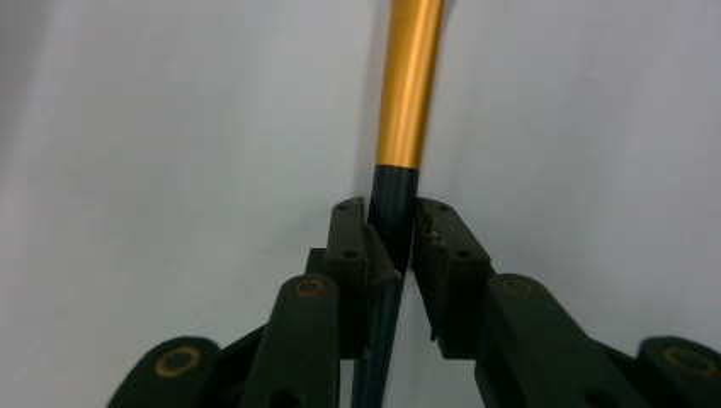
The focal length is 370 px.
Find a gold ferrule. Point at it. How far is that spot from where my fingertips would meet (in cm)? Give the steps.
Where the fingertips would meet: pixel (392, 228), depth ≈ 11.4 cm
Gold ferrule: pixel (403, 111), depth ≈ 8.8 cm
Ahead = object depth - fingertip depth = 8.8 - 11.4 = -2.6 cm
Right of the fingertips ≈ 0.1 cm
Down from the fingertips ≈ -3.0 cm
Straight-line distance = √(ahead² + right² + down²) = √((-2.6)² + 0.1² + (-3.0)²) = 4.0 cm
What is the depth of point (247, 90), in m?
0.105
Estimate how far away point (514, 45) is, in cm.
10.6
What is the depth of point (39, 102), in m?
0.103
